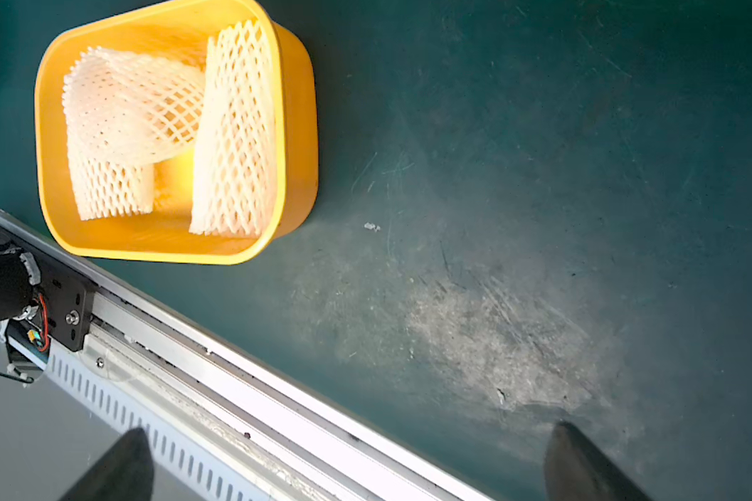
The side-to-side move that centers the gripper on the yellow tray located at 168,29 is 0.13 metres to the left.
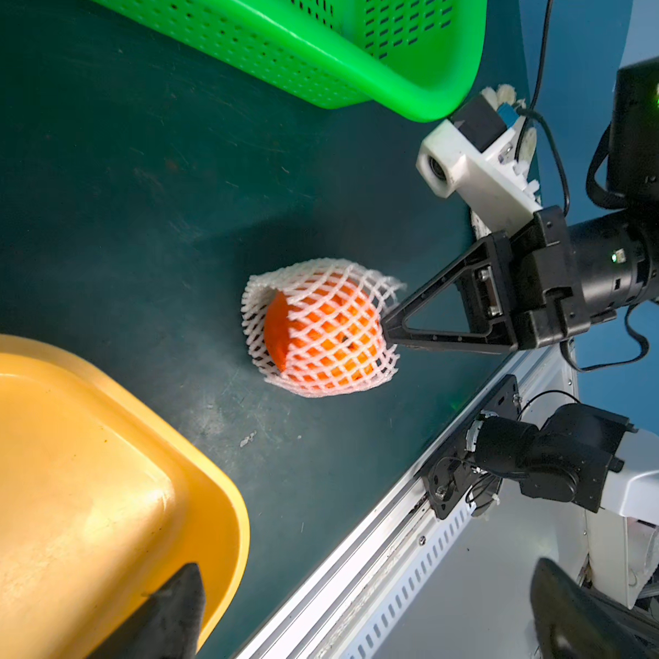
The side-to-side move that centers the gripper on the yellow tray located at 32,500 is 0.16 metres to the left.
